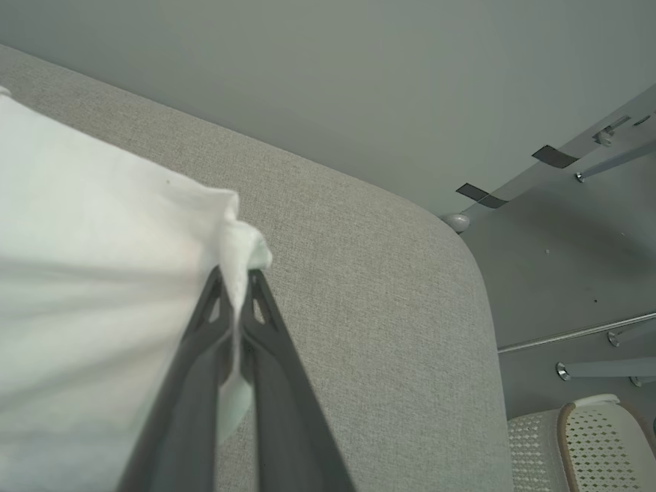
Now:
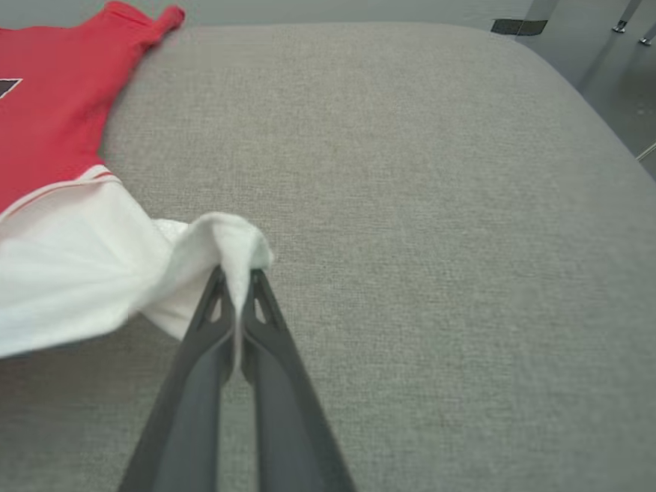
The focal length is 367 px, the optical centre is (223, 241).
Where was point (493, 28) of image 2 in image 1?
[460, 188]
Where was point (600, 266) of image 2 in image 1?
out of view
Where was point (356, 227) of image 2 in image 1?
out of view
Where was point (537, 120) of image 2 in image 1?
[441, 420]
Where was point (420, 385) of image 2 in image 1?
out of view
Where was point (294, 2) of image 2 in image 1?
[287, 87]
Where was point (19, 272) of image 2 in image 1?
out of view
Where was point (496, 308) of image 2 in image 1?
out of view
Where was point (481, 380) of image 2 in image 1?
out of view
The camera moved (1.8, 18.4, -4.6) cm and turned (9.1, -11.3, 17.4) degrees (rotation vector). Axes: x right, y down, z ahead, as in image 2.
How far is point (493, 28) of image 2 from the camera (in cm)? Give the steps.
In image 1: (460, 188)
Lens distortion: too large to triangulate
Depth ≈ 47.8 cm
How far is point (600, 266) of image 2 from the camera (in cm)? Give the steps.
In image 1: out of view, so can't triangulate
Depth ≈ 17.0 cm
